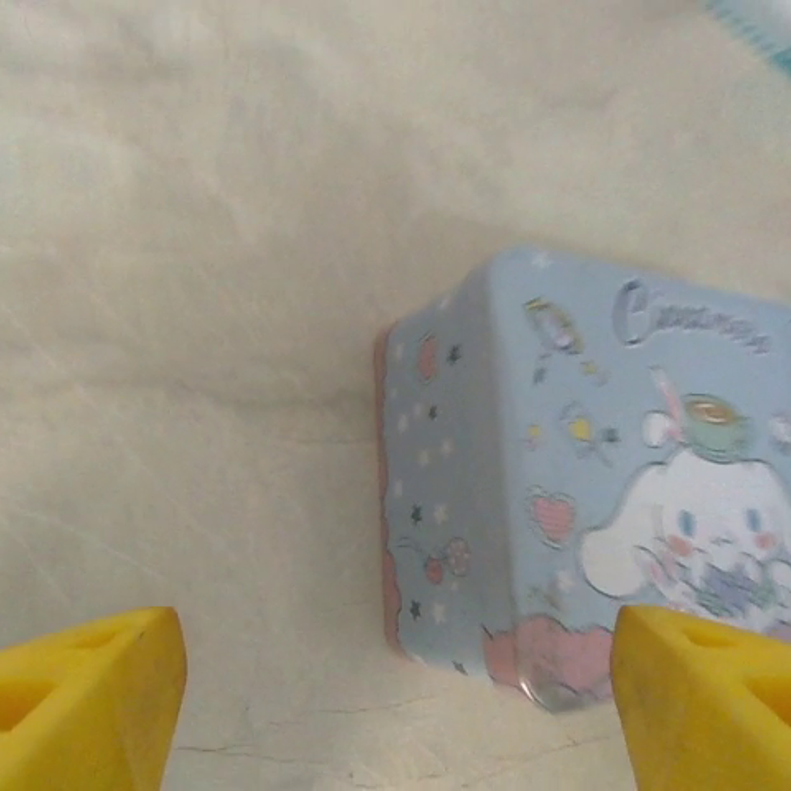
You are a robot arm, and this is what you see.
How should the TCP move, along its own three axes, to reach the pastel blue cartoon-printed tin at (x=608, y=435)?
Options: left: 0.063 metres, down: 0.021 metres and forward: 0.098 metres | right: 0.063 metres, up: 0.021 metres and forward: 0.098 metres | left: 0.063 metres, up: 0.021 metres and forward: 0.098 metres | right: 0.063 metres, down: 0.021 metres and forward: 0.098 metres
right: 0.063 metres, down: 0.021 metres and forward: 0.098 metres

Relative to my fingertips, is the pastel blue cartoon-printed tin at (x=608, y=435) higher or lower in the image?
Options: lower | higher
higher

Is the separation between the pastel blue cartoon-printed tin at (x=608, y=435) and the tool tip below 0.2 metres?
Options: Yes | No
Yes

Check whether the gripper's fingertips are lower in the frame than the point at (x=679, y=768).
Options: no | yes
no

